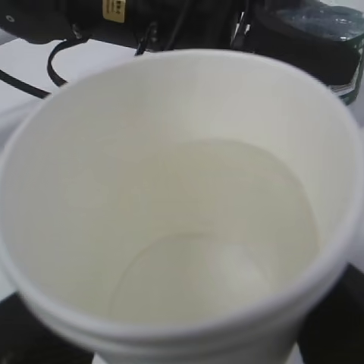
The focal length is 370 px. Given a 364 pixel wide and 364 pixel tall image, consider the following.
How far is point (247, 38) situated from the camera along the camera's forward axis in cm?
23.2

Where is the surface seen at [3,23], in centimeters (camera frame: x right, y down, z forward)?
(-12.4, -11.1, 26.5)

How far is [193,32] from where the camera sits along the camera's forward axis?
230 mm

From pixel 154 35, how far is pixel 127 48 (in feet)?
0.867

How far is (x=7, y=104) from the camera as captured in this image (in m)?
0.462

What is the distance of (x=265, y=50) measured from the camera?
9.15 inches

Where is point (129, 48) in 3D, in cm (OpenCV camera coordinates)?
(-6.9, -17.4, 48.5)

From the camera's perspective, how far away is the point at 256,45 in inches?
9.14

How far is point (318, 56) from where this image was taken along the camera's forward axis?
22.9 cm

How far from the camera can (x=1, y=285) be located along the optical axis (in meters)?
0.277

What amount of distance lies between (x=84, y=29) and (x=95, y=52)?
0.259 metres

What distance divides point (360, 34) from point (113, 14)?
158 millimetres

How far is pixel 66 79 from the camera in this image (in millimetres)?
469

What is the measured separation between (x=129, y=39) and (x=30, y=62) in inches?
13.12

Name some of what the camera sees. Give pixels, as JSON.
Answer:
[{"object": "cup", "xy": [184, 219]}]
